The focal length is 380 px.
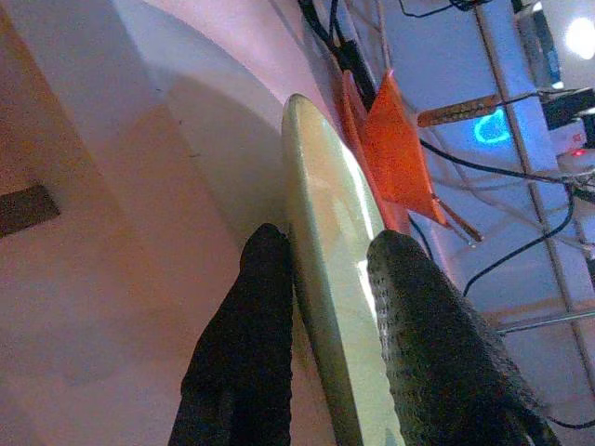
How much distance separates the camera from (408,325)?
68 millimetres

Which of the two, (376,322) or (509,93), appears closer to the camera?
(376,322)

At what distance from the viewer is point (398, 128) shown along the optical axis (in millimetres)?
368

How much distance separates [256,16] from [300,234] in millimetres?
227

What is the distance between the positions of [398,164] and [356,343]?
0.335m

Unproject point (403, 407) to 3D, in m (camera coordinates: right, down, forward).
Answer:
(0.019, 0.033, 0.069)

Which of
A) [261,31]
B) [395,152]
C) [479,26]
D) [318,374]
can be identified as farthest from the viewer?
[479,26]

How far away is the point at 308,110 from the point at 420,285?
5.7 centimetres

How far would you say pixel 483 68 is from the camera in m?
0.524

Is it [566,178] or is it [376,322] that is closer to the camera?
[376,322]

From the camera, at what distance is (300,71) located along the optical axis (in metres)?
0.318

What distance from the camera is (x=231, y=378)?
5.8 centimetres

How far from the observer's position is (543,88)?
0.515m

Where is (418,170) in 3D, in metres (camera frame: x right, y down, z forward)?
(0.116, -0.054, 0.370)

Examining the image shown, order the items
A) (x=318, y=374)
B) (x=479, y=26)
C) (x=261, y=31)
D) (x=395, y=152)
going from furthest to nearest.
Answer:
1. (x=479, y=26)
2. (x=395, y=152)
3. (x=261, y=31)
4. (x=318, y=374)

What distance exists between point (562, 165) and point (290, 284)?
602 mm

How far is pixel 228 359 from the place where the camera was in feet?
0.197

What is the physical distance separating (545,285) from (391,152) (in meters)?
0.427

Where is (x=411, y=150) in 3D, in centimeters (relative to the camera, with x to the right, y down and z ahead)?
(10.7, -7.3, 36.5)

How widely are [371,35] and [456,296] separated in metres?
0.539

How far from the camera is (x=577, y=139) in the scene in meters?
0.522

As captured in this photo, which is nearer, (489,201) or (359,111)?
(359,111)

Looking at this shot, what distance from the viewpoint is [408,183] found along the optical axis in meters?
0.391
